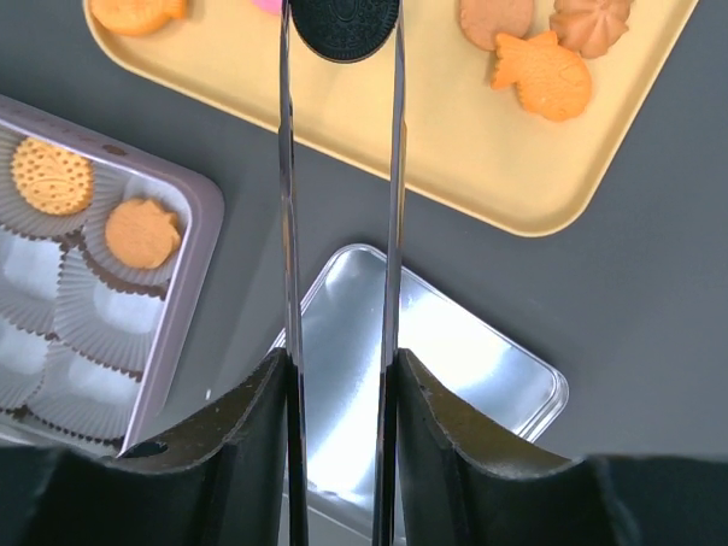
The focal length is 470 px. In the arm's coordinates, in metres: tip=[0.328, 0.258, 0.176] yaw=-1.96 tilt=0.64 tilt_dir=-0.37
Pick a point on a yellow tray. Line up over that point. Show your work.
Yellow tray: at (520, 171)
Where the gripper would land: (348, 268)
Offset right in the picture ~ 0.103 m
Offset up in the picture ~ 0.062 m
Picture right, in the arm's axes = (cos(yaw), sin(yaw)) = (cos(-1.96), sin(-1.96)) = (-0.379, -0.925)
Picture up, in the arm's axes = (-sin(yaw), cos(yaw)) = (0.925, -0.379)
Move = offset right * picture right + offset up * picture up = 0.103 * (-0.379, -0.925) + 0.062 * (0.925, -0.379) = (0.018, -0.119) m
Target = tip + move = (0.328, 0.258) + (0.018, -0.119) = (0.346, 0.139) m
Distance to move = sqrt(0.018**2 + (-0.119)**2) = 0.120 m
Lined up already (within 0.02 m)? 0.120 >= 0.02, so no
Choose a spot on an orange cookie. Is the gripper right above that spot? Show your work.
Orange cookie: at (142, 238)
Where the gripper would land: (348, 268)
Offset right in the picture ~ -0.122 m
Offset up in the picture ~ 0.020 m
Picture right, in the arm's axes = (cos(yaw), sin(yaw)) = (cos(-1.96), sin(-1.96)) = (-0.379, -0.925)
Picture up, in the arm's axes = (-sin(yaw), cos(yaw)) = (0.925, -0.379)
Move = offset right * picture right + offset up * picture up = -0.122 * (-0.379, -0.925) + 0.020 * (0.925, -0.379) = (0.065, 0.105) m
Target = tip + move = (0.328, 0.258) + (0.065, 0.105) = (0.393, 0.363) m
Distance to move = sqrt(0.065**2 + 0.105**2) = 0.123 m
Lined up (within 0.02 m)? 0.123 >= 0.02, so no
